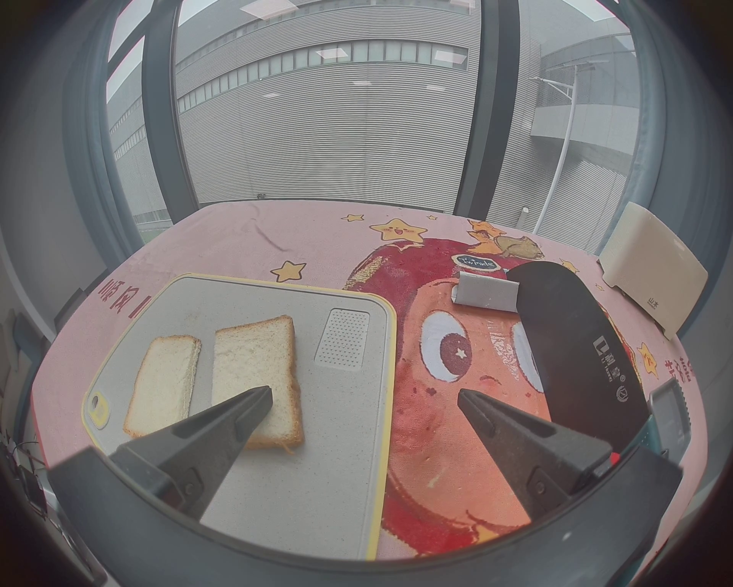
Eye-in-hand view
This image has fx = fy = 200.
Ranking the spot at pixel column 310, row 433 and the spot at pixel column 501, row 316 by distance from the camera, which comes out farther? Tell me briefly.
The spot at pixel column 501, row 316, I'd say.
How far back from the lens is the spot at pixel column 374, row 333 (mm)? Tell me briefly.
Somewhere near 138 mm.
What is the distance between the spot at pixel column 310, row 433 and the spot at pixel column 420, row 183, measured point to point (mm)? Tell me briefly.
Roughly 799 mm in a straight line.
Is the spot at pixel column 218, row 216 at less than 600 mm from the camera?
Yes
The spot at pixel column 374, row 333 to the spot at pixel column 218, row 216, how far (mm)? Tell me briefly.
roughly 403 mm
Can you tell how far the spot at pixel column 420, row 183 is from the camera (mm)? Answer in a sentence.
The spot at pixel column 420, row 183 sits about 675 mm away.
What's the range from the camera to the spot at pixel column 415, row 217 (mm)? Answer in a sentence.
Its depth is about 319 mm.
